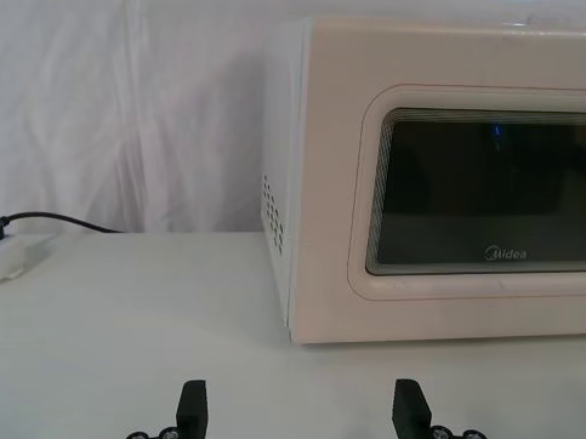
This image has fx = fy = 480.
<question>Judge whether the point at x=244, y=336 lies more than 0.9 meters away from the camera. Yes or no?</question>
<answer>no</answer>
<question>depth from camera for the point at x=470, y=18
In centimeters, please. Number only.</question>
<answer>65.5</answer>
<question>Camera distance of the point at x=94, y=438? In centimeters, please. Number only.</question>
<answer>29.3</answer>
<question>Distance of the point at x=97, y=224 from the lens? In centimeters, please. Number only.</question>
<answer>67.9</answer>
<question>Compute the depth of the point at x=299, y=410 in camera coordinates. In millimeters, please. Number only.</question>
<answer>329</answer>
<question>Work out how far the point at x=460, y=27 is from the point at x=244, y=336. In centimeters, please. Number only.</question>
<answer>28.8</answer>
